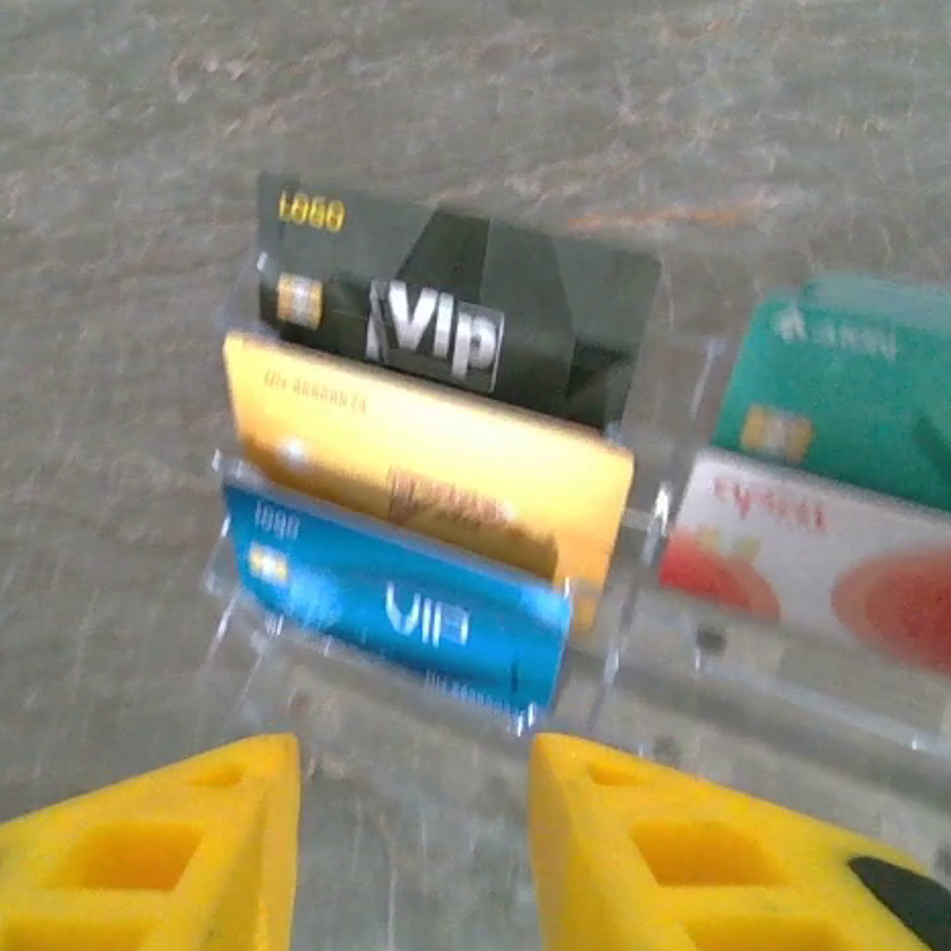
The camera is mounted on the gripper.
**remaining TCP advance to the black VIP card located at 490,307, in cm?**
8.8

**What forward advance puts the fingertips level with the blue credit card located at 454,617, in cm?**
7.8

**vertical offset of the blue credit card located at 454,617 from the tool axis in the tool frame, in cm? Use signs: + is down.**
3.5

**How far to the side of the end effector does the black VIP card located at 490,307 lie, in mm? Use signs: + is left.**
-15

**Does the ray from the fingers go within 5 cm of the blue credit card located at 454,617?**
Yes.

